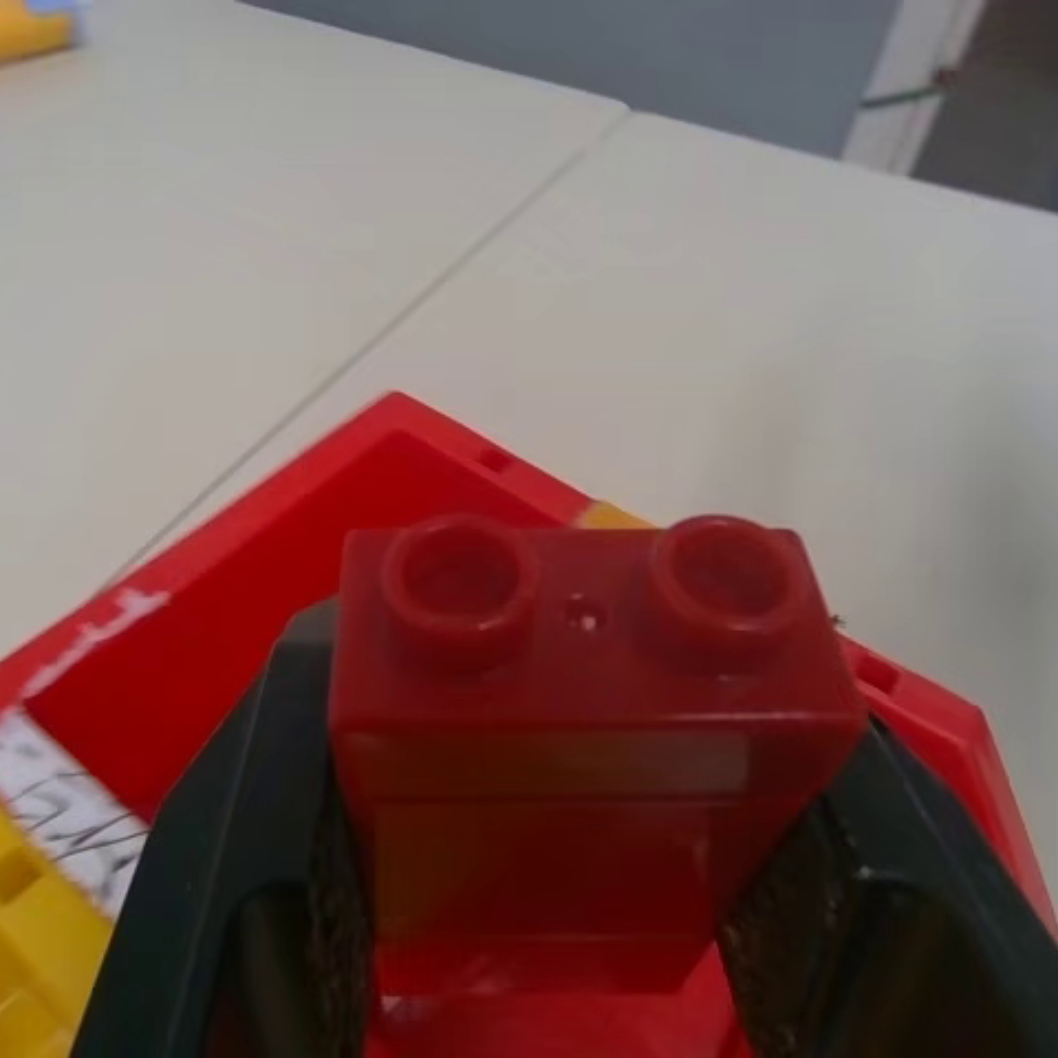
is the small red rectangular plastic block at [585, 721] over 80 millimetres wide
No
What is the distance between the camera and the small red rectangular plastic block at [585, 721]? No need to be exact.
Approximately 6 centimetres.
